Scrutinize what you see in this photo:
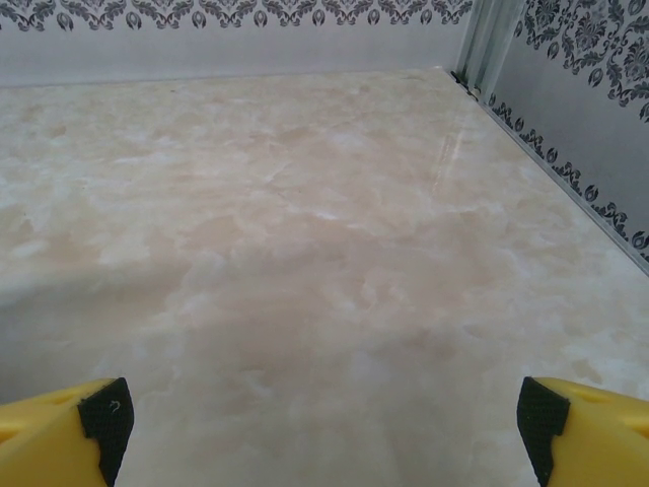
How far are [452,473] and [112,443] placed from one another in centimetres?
13.2

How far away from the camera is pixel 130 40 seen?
1.252 feet

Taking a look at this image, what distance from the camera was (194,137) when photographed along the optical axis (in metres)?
0.318

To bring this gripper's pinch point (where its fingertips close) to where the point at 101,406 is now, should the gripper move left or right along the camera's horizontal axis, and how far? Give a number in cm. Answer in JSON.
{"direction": "left", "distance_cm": 4.7}

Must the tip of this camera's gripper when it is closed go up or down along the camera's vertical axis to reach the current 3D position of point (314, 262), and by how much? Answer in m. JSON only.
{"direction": "up", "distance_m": 0.027}

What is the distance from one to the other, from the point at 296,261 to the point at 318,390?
7.9 centimetres

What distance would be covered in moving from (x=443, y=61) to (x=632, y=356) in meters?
0.378

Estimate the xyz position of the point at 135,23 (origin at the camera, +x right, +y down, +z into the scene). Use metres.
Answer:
(-0.179, -0.212, 0.374)

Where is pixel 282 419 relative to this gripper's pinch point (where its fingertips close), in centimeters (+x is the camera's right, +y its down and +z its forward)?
(-1.9, 3.8, 7.8)

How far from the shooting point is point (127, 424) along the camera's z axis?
9.1cm

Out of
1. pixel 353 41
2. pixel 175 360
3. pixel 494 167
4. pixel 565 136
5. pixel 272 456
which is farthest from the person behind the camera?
pixel 353 41

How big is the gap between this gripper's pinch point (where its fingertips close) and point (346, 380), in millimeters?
96

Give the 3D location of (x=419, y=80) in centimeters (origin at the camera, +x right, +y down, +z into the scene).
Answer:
(10.0, -17.6, 41.8)

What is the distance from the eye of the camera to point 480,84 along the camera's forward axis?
0.469 m

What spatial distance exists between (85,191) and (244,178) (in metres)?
0.106

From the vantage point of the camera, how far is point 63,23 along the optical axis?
36.2 cm

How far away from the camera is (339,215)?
0.866 feet

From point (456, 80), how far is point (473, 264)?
0.315m

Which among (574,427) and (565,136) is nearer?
(574,427)

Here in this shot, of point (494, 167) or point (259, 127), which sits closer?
point (494, 167)

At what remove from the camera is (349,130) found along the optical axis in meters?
0.340

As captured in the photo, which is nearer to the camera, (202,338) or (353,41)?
(202,338)

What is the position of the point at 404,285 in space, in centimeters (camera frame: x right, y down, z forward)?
(4.5, 2.1, 22.6)

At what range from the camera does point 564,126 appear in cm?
36.9

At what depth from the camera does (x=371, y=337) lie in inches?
7.93

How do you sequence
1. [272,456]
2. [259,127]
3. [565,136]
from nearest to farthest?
1. [272,456]
2. [259,127]
3. [565,136]

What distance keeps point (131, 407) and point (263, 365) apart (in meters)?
0.096
